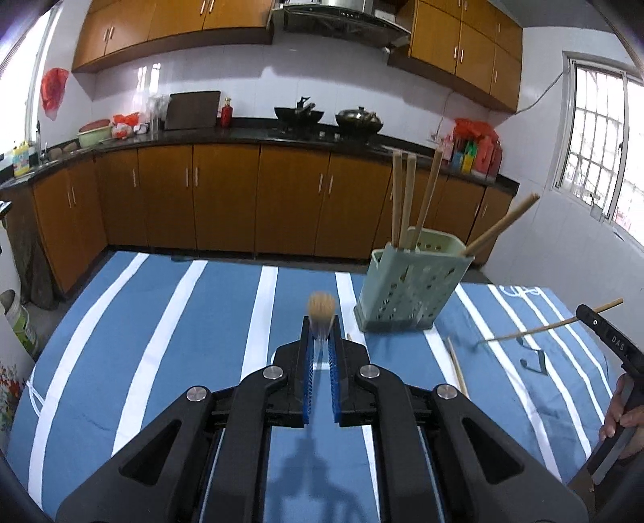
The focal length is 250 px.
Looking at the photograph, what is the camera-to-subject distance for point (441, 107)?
163.9cm

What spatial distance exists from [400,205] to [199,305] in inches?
11.75

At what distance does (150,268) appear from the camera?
36.8 cm

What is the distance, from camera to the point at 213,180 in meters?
1.236

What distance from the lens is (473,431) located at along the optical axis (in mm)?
45

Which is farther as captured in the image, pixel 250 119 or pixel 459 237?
pixel 459 237

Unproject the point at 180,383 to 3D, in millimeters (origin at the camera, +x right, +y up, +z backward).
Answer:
(-159, -137, -221)

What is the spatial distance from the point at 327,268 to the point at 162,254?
1.133m

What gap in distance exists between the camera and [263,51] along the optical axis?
4.184ft

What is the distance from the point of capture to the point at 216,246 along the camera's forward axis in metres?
1.466

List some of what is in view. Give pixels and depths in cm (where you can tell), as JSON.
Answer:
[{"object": "tablecloth", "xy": [169, 322], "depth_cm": 28.9}, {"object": "chopstick", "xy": [320, 307]}]

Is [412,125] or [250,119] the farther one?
[412,125]

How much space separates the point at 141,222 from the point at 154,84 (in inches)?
44.59

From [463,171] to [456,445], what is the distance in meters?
2.095

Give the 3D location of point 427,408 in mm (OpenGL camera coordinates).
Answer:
(32, -44, -61)

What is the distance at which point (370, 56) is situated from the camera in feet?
4.544

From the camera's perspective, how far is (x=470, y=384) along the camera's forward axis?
0.275 meters

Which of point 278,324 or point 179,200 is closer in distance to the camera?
point 278,324
